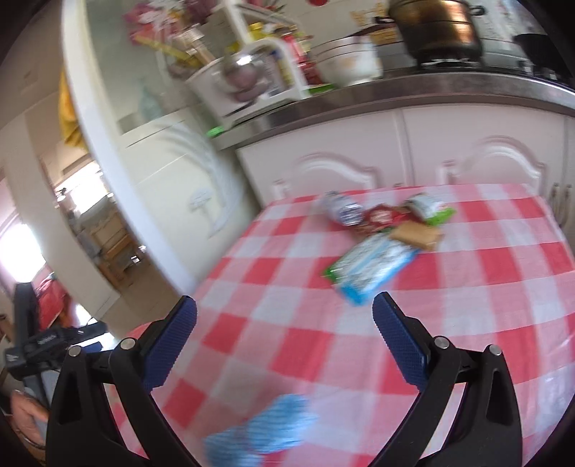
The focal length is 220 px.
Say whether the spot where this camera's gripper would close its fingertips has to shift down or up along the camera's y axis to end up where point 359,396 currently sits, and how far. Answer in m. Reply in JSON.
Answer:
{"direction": "down", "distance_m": 0.101}

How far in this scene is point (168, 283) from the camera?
18.63 inches

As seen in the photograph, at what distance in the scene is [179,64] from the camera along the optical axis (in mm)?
328

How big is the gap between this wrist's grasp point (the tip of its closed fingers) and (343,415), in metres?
0.124

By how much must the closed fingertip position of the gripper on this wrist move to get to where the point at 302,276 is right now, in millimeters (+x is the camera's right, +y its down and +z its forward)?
(23, 20, 164)

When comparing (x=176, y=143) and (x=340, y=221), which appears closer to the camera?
(x=340, y=221)

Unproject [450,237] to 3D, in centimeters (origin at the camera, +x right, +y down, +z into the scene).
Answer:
(21.9, 0.4, 23.1)

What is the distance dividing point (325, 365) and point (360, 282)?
98mm

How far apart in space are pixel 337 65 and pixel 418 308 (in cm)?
41.2

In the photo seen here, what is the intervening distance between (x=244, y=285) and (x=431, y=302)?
0.256 meters

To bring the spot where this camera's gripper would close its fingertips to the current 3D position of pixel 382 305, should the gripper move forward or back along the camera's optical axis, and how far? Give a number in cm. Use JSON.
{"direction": "back", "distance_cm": 3.1}

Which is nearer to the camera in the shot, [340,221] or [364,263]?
[364,263]

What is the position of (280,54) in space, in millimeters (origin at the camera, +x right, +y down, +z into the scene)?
(-7, -361, 332)

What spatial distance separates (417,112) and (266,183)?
40.8 centimetres

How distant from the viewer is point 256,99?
1.361ft

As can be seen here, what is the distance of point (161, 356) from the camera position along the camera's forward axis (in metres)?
0.068

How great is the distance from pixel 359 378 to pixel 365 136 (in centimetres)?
39.8

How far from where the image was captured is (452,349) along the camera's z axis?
5.5 cm

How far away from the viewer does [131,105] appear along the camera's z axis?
1.222 ft

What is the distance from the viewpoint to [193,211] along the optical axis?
1.811 feet

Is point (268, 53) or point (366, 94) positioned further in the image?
point (268, 53)

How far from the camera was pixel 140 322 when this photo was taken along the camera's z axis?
1329 millimetres

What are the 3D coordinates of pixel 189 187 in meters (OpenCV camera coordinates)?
(-0.250, -0.125, 0.538)

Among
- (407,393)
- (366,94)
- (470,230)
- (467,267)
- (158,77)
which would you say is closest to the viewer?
(407,393)

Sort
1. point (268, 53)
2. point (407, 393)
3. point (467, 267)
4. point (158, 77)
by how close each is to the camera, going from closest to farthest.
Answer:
1. point (407, 393)
2. point (467, 267)
3. point (268, 53)
4. point (158, 77)

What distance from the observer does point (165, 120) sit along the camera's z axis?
45.6 centimetres
